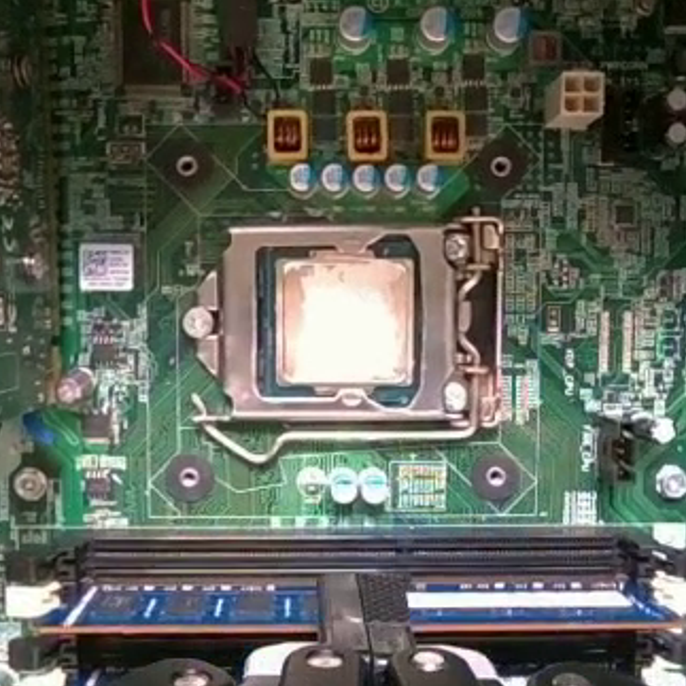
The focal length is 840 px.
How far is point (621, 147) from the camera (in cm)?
20.0
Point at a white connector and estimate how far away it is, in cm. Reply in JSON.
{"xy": [576, 98], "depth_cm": 18.9}
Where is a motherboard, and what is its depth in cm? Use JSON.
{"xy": [166, 200], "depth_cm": 20.2}
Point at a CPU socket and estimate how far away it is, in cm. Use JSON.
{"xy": [336, 326], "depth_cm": 19.9}
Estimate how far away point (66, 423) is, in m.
0.206
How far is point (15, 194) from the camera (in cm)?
17.1
